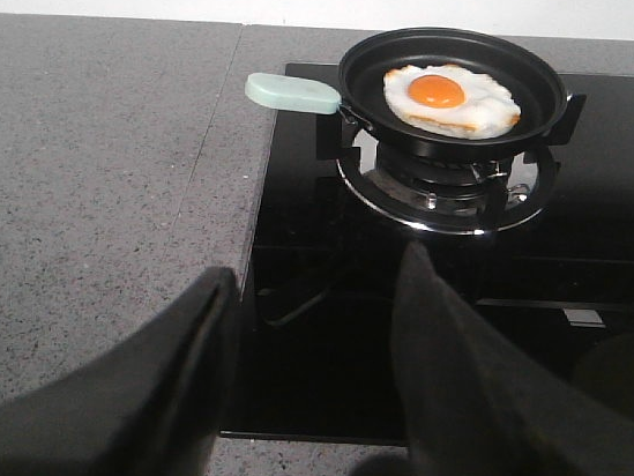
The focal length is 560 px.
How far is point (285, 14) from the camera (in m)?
0.690
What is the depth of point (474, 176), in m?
0.417
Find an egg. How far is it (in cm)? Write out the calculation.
Position in the image: (454, 101)
Edge pixels: (383, 86), (520, 114)
Size in the image = √((520 - 383)² + (114 - 86)²) = 140 px
Actual size ≈ 10.2 cm
Depth = focal length · actual size / size in the image = 560 · 10.2 / 140 = 40.8 cm
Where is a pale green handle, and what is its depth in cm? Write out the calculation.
Position in the image: (269, 89)
Edge pixels: (245, 88), (341, 100)
Size in the image = √((341 - 245)² + (100 - 88)²) = 97 px
Actual size ≈ 6.2 cm
Depth = focal length · actual size / size in the image = 560 · 6.2 / 97 = 35.8 cm
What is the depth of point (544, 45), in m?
0.674
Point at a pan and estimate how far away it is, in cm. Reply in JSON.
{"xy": [523, 72], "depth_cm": 44.4}
